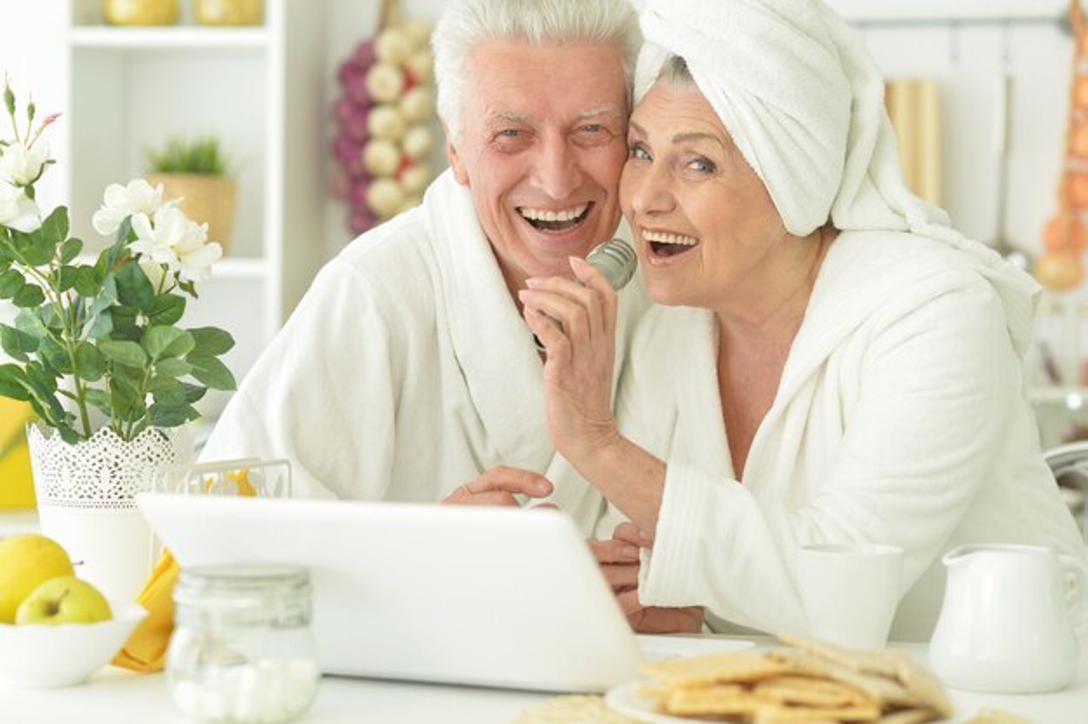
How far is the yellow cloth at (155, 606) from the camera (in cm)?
231.4
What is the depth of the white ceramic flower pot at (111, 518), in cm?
250.5
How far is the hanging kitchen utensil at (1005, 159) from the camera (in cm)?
474.1
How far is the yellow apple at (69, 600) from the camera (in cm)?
225.4
